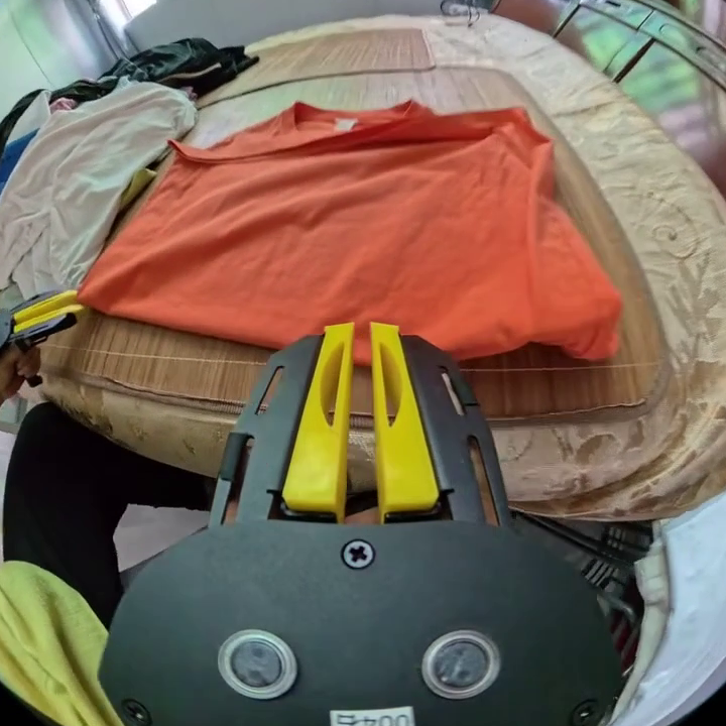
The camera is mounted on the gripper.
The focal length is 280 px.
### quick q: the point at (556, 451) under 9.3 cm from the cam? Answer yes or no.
no

